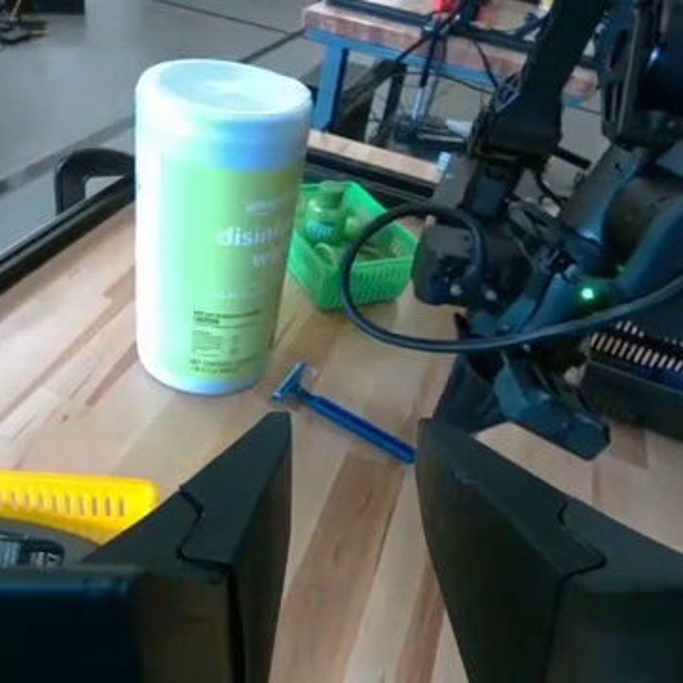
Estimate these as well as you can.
Question: If the wrist camera were remounted upside down, on which side of the gripper would the tall pale-green canister show up in its photos, right or left?
Answer: Right.

Question: If something struck the yellow tray at [92, 505] on its left as seen in the photo, would the yellow tray at [92, 505] move toward the middle or the edge of the frame?
Answer: The middle.

Question: Suppose the tall pale-green canister was the goal and the gripper had been traveling to the right as the camera sees it. Has it stopped short or overshot?
Answer: Overshot.

Question: Would cropping away the left half of the photo leave the yellow tray at [92, 505] in it?
Answer: No.

